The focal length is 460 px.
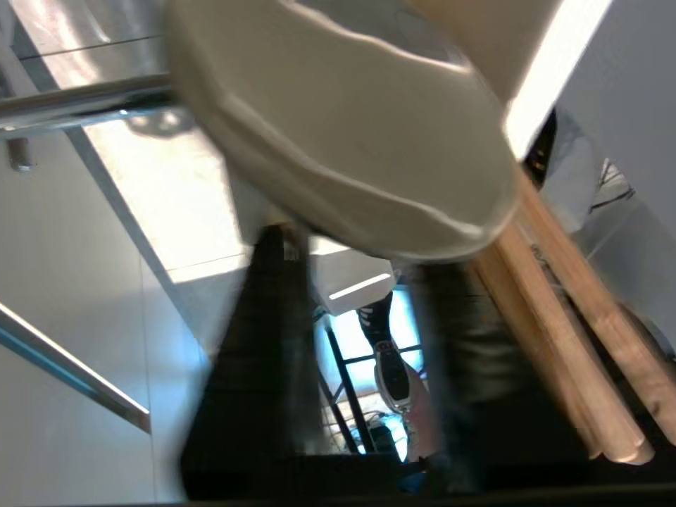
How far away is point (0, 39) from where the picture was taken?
1.617ft

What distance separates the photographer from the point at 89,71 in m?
0.672

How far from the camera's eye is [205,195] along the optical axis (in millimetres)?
911

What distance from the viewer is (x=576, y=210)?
79.8 cm

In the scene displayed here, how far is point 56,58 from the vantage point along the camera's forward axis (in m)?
0.642

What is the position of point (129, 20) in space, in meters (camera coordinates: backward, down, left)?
(-0.631, -0.330, 0.296)

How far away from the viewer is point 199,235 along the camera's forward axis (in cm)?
99.9

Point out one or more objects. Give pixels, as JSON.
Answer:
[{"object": "chopsticks", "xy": [567, 340]}, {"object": "cup", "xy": [348, 141]}]

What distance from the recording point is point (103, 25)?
24.64 inches

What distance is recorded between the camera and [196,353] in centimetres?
120.6
